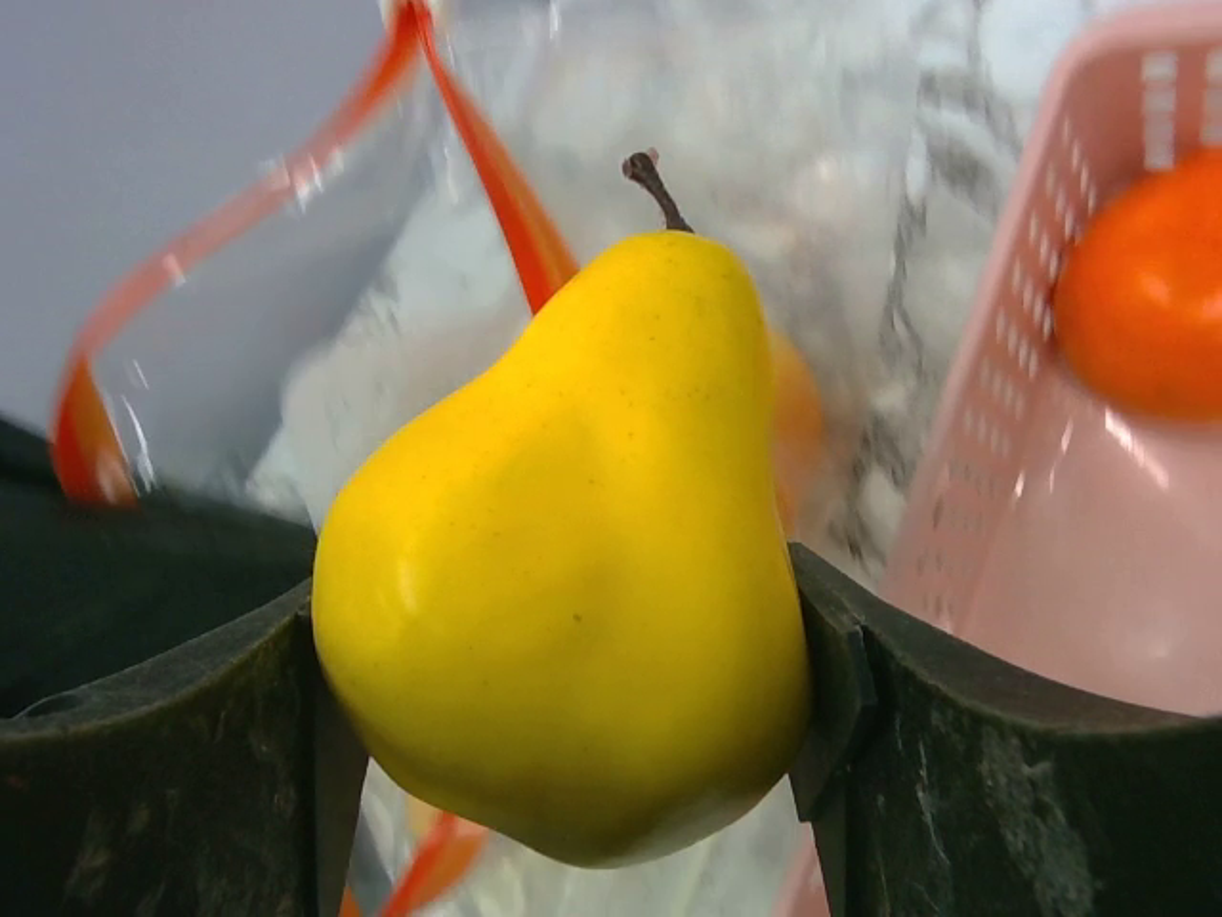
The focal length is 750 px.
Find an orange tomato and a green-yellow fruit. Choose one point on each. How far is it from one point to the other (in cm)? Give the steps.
Orange tomato: at (1138, 287), depth ≈ 21.3 cm
Green-yellow fruit: at (558, 621), depth ≈ 8.7 cm
Gap in the image plane ≈ 17.1 cm
Depth gap = 21.3 − 8.7 = 12.6 cm
Distance = √(gap in the image plane² + depth gap²) = √(17.1² + 12.6²) = 21.2 cm
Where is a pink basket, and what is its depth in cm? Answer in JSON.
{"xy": [1058, 543], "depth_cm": 26.6}
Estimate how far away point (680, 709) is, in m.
0.090
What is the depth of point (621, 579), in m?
0.092
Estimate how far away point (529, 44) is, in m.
0.479
